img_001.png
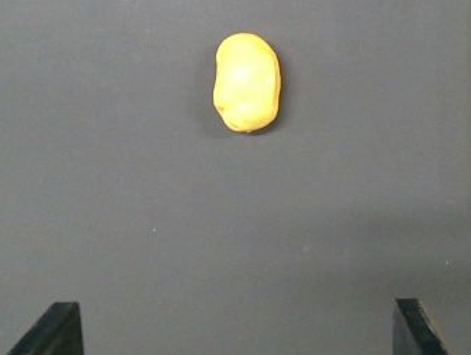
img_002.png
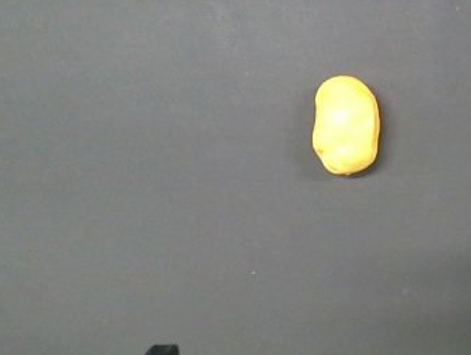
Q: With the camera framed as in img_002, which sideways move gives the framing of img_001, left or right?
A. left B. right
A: B
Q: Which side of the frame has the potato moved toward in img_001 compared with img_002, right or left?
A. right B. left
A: B
